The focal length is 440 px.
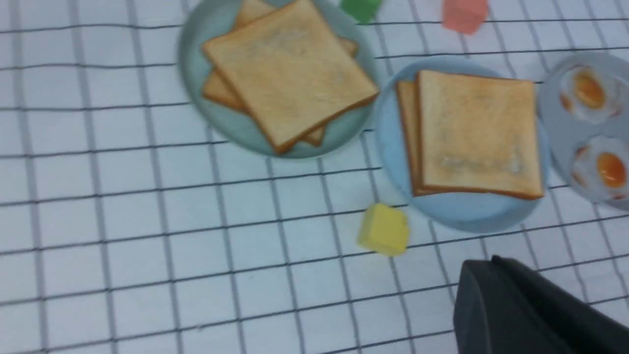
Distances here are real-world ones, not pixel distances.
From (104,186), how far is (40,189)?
0.047 metres

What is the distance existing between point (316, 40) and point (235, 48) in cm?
7.5

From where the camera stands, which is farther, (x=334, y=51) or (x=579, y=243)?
(x=579, y=243)

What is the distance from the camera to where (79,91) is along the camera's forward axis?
38.2 centimetres

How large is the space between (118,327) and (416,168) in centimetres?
28.5

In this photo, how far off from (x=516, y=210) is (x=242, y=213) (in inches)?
10.62

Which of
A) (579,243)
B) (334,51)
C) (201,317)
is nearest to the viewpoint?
(201,317)

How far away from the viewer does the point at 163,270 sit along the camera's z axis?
1.187 feet

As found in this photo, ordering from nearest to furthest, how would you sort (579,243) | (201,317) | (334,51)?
(201,317)
(334,51)
(579,243)

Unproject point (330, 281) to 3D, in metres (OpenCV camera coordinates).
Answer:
(0.012, 0.087, 0.389)

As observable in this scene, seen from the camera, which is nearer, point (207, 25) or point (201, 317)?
point (201, 317)

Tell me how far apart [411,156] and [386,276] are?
115mm

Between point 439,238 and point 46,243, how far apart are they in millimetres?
336

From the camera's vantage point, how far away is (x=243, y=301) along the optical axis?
0.369m

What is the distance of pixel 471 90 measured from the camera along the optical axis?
42.2cm

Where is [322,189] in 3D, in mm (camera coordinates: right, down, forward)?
(5, 6, 410)

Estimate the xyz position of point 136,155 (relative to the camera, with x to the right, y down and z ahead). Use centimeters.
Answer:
(-15.4, -2.3, 38.0)

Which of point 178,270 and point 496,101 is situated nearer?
point 178,270

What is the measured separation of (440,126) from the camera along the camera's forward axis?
41.0 cm

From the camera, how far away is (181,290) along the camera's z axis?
36.1cm

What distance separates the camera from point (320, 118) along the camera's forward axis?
0.387 metres

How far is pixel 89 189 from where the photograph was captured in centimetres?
36.5

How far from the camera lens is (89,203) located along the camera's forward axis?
1.188 ft
